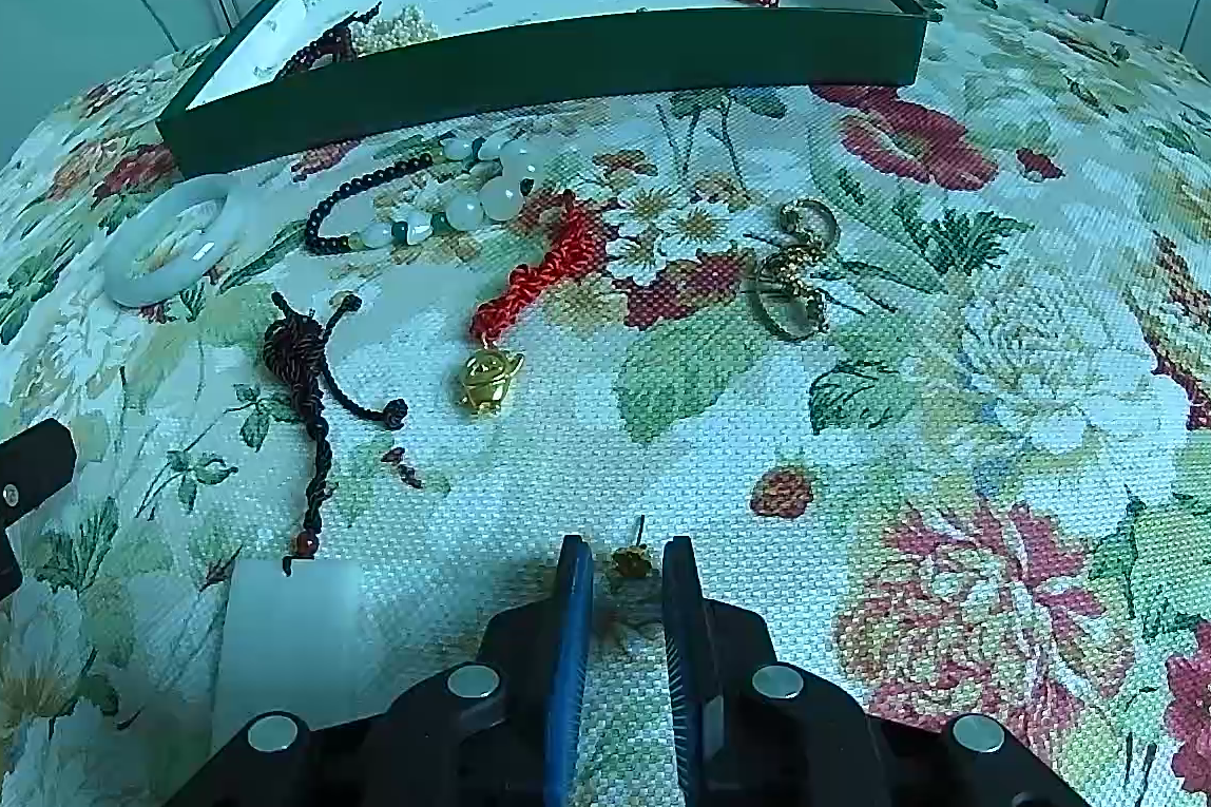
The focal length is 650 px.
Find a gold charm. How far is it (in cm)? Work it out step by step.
Location: (489, 370)
Endpoints: (471, 409), (500, 349)
Span in pixels = √((500 − 471)² + (409 − 349)²) = 67 px
True span ≈ 1.7 cm
Depth = focal length × true span ÷ span in pixels = 650 × 1.7 ÷ 67 = 16.5 cm
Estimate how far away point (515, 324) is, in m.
0.171
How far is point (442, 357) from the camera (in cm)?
16.7
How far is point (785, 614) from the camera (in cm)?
12.4
